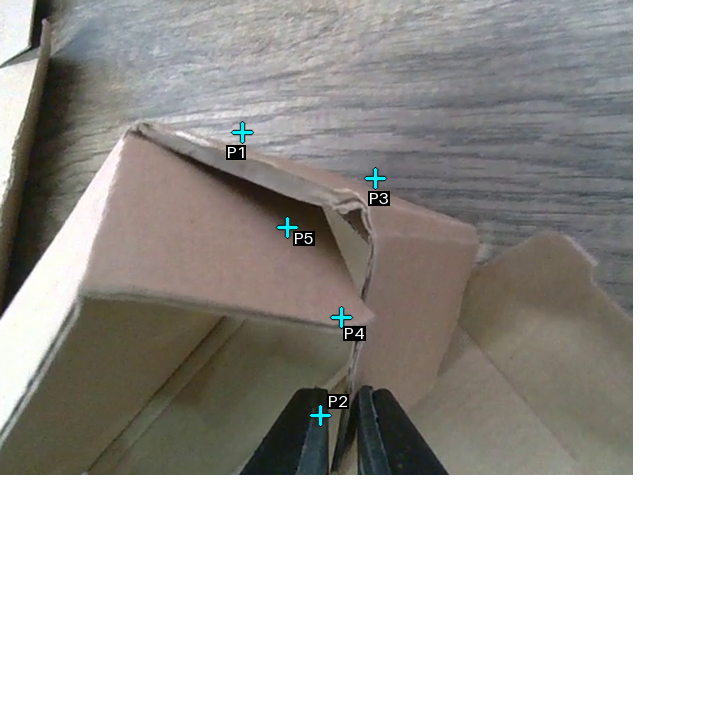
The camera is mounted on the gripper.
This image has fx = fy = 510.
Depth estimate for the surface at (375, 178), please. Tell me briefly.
Maybe 19.0 cm.

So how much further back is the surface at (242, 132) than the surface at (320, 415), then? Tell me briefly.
Something like 14.8 cm.

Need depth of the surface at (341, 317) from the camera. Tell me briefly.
Looks like 8.3 cm.

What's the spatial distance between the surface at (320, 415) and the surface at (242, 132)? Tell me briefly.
17.0 cm or so.

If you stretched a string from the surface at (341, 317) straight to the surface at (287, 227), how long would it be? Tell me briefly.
Estimated: 2.3 cm.

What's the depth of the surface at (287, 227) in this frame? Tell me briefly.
Roughly 9.7 cm from the viewpoint.

